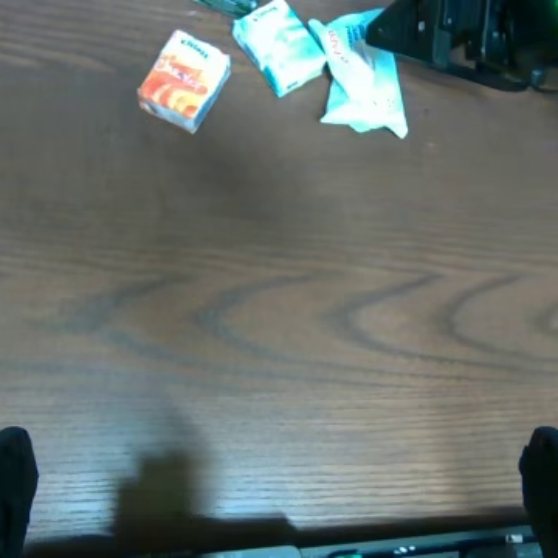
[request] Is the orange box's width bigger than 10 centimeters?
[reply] no
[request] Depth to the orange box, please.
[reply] 42.1 centimeters
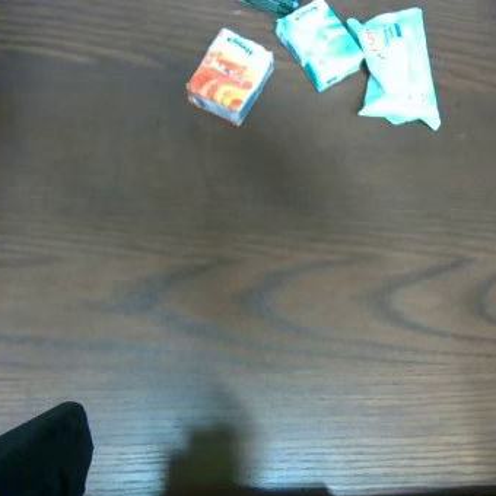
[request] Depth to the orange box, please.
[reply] 42.1 centimeters
